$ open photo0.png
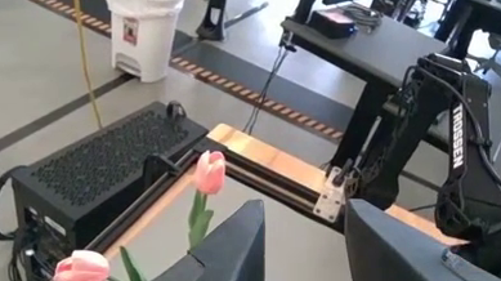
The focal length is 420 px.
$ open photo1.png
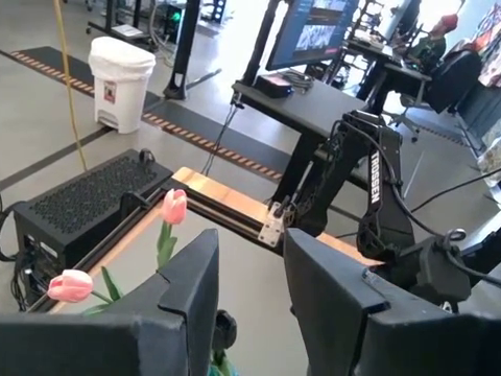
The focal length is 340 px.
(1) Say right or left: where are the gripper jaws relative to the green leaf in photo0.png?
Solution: Right.
